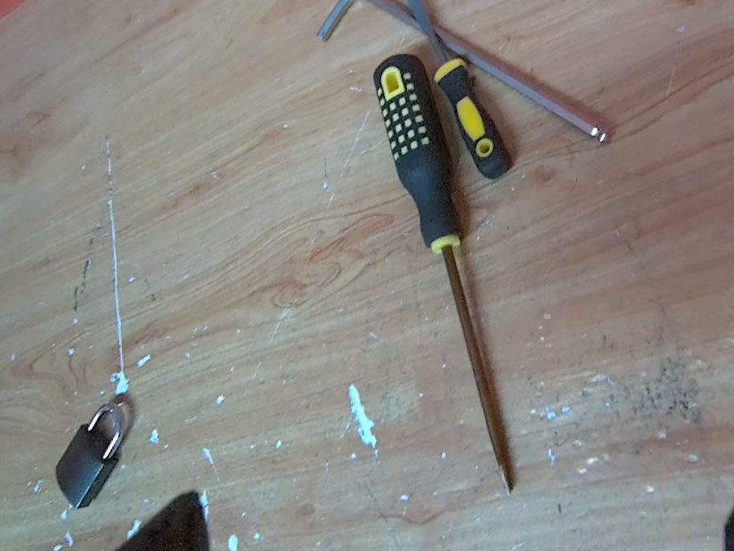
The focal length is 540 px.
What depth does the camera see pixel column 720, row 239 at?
It's roughly 187 mm from the lens.

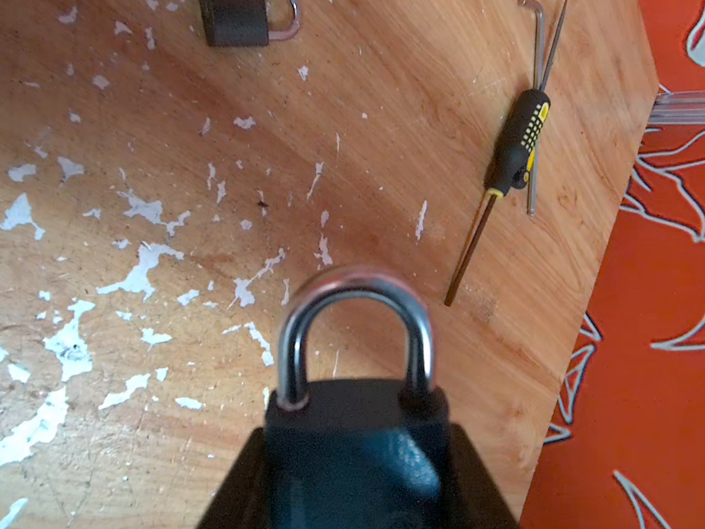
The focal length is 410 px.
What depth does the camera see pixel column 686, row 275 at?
It's roughly 581 mm from the lens.

